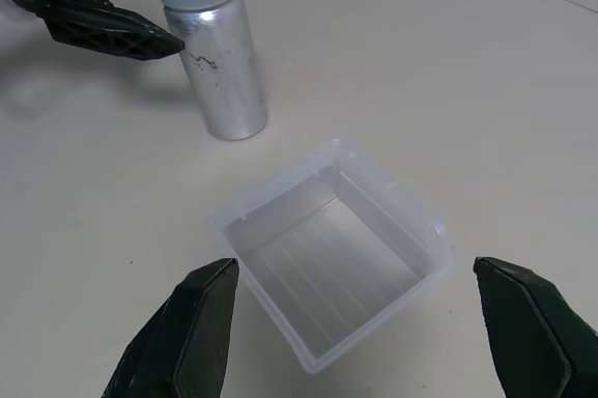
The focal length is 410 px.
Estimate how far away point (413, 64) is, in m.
0.416
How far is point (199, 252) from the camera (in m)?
0.296
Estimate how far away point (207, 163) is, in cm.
35.3
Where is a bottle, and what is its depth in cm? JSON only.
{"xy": [212, 26], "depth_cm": 28.1}
